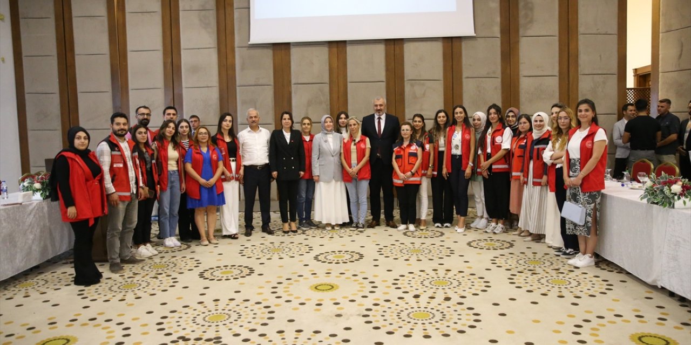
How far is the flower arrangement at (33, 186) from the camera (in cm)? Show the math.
Endpoints: (19, 186), (49, 186)
Physical size ≈ 27.5 cm
Apparent size = 49 - 19 = 30 px
Focal length ≈ 480 px
Distance from the camera = focal length × physical size / apparent size = 480 × 27.5 / 30 = 440.0 cm
